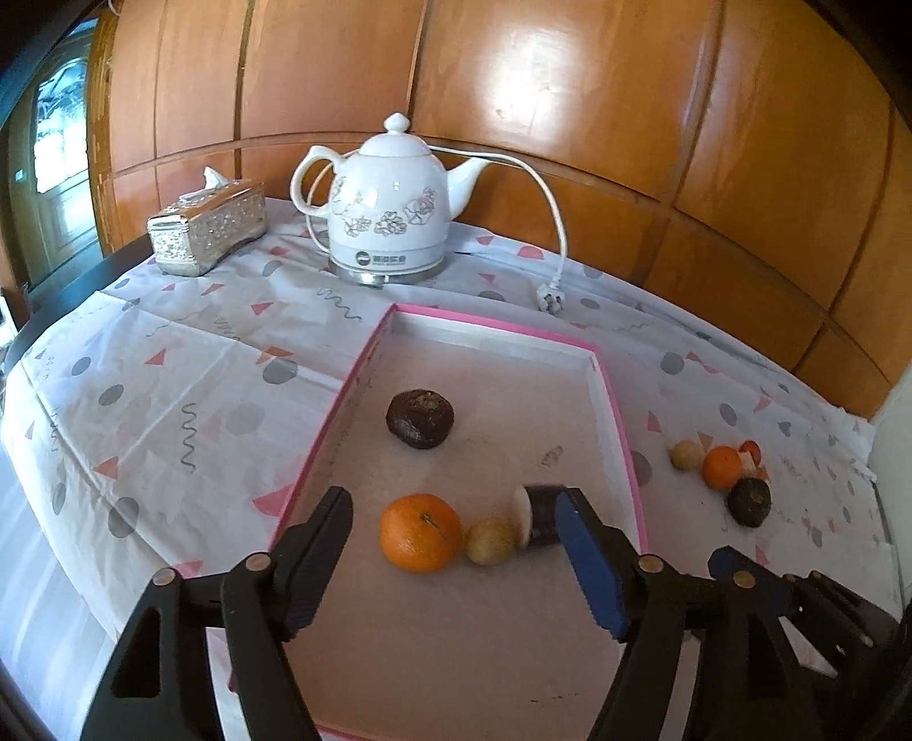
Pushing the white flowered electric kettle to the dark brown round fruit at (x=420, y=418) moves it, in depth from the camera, closer
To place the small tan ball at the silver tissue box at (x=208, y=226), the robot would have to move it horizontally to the left in the image.
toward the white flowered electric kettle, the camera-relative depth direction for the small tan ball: farther
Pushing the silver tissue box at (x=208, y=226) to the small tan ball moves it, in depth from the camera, closer
